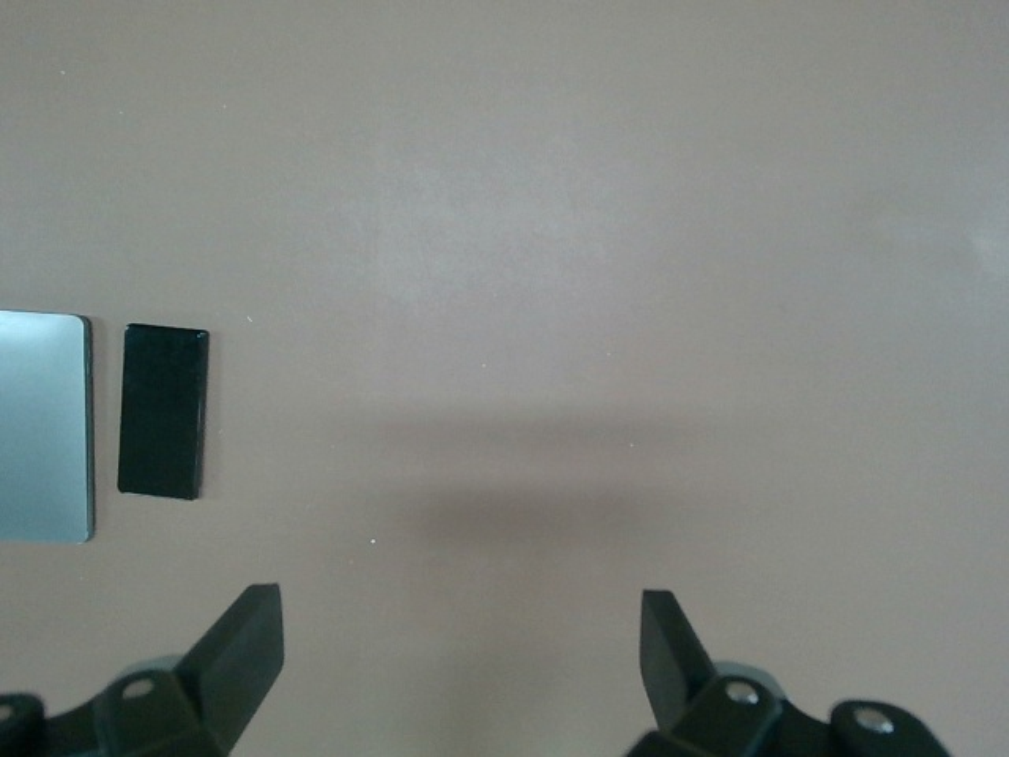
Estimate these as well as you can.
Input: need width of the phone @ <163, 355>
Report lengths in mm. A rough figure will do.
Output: 75 mm.
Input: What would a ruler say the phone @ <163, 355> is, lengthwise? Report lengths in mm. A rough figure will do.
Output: 156 mm.
